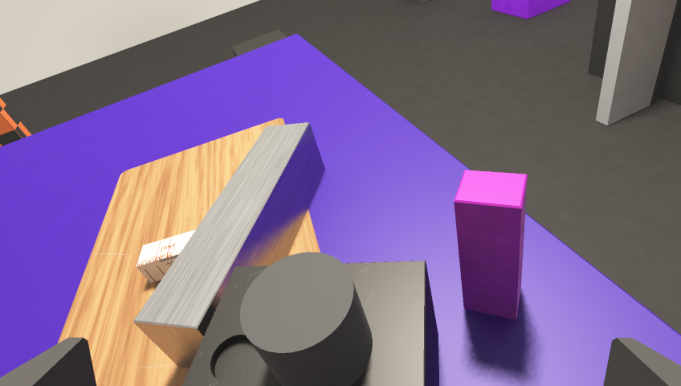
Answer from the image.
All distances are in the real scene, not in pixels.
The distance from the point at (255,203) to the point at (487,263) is 6.3 in.
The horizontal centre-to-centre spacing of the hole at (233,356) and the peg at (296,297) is 1.6 in.
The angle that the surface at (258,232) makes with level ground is 90 deg.
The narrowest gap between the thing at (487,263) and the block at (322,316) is 0.9 in.
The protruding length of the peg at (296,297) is 1.4 in.
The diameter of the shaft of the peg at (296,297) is 1.8 in.
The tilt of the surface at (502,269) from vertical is 0 deg.
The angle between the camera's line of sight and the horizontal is 38 deg.
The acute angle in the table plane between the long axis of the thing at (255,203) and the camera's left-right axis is 76 deg.
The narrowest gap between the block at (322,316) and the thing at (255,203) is 0.6 in.
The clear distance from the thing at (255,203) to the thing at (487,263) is 5.3 in.
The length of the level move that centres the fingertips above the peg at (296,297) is 2.3 in.
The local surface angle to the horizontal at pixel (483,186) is 0 deg.
